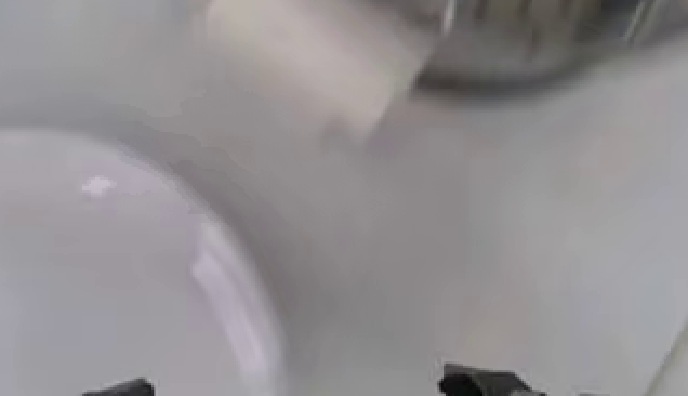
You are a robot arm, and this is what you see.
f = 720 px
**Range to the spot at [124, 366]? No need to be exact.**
Approximately 433 mm

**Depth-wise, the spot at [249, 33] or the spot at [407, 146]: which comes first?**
The spot at [249, 33]

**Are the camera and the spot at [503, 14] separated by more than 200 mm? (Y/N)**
Y

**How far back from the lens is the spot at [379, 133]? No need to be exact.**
Approximately 500 mm

